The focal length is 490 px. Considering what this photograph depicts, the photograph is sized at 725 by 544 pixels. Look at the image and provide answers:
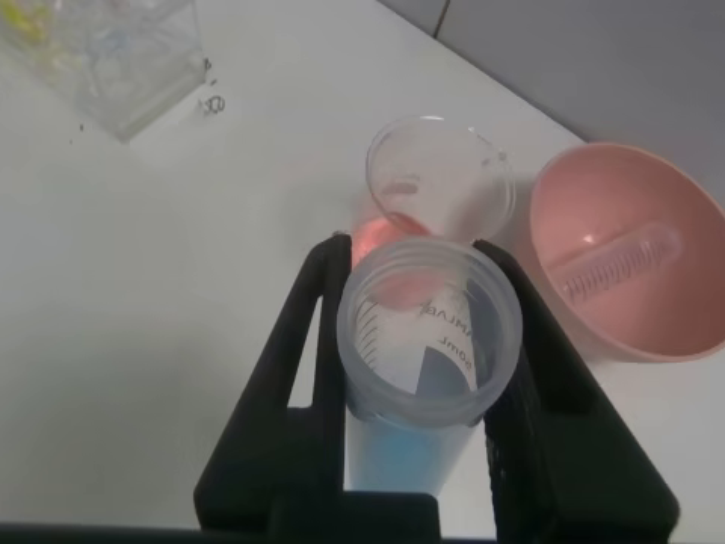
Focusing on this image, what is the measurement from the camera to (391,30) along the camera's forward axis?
17.15 inches

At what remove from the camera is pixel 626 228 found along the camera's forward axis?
14.19 inches

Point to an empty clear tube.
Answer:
[620,265]

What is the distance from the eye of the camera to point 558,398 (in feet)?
0.270

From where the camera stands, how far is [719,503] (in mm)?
314

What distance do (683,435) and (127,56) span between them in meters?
0.443

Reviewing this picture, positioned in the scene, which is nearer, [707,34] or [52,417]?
[52,417]

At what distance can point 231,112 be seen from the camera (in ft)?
1.209

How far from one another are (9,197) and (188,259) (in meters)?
0.119

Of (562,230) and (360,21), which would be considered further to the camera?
(360,21)

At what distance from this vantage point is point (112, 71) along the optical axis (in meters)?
0.309

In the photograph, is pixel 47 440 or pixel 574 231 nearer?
pixel 47 440

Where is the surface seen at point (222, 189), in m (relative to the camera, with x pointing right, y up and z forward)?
(-0.096, 0.057, 0.341)

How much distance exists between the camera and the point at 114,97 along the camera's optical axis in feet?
1.053

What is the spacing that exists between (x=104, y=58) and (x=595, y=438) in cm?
33.6

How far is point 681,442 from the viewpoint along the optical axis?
327mm

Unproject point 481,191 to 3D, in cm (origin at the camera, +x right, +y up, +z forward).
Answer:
(7.0, 4.8, 28.9)
